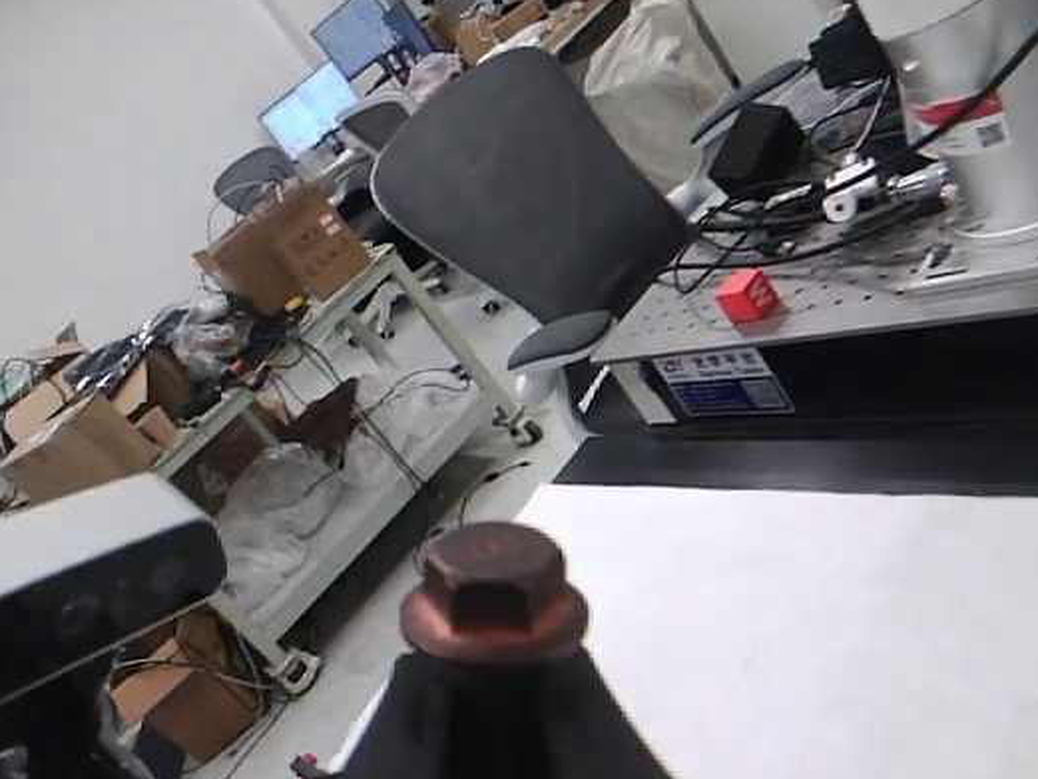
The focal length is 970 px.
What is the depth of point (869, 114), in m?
0.808
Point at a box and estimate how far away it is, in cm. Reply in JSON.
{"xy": [204, 714], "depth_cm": 211.8}
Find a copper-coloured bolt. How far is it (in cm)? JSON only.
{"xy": [497, 604], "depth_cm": 9.6}
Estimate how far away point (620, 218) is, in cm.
152.6
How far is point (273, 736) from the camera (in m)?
2.046
